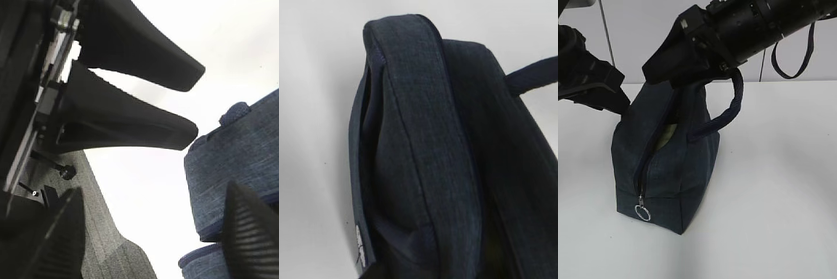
Along the camera's viewing axis, the surface at (x=93, y=222) is 167.0 cm out.
The straight-line distance between the surface at (x=205, y=54) and the surface at (x=214, y=248) is 34.6 cm.
The surface at (x=214, y=248) has a depth from the camera of 21.1 cm.
The camera is separated from the surface at (x=140, y=261) by 142.0 cm.
Measured from the camera, the surface at (x=205, y=54) is 50.0 cm away.
Depth-wise, of the surface at (x=219, y=230) and the surface at (x=112, y=265), the nearer is the surface at (x=219, y=230).
The surface at (x=218, y=230) is at a depth of 21.2 cm.
